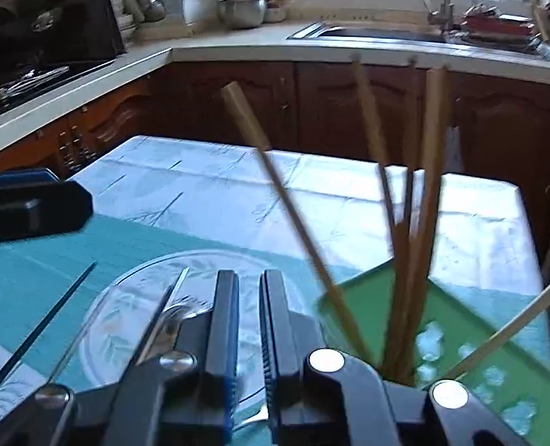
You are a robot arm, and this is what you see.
How far away does the spot at (121, 356) sit from the point where this was shot? In meters, please. Tell me briefly. -> I'd estimate 0.318 m.
is the camera less than 0.3 m away from the spot at (165, 196) -> no
please estimate depth for the spot at (265, 40)
In meters, please. Tell me briefly. -> I'd estimate 1.001 m.
Can you measure the spot at (265, 40) to the spot at (165, 196)? In meters, please. Tell me briefly. -> Roughly 0.656 m.
How far away from the viewer does the spot at (545, 87) sit? In meters, please. Tell me briefly. -> The spot at (545, 87) sits about 0.759 m away.
The spot at (152, 161) or the spot at (419, 410), which one's closer? Tell me briefly. -> That would be the spot at (419, 410).
Depth estimate for the spot at (6, 103), please. In meters, please. Tell me briefly. -> That's 0.661 m.
What distance separates the spot at (121, 356) from the spot at (545, 87)? In meters, please. Tell me briefly. -> Straight line: 0.985 m.
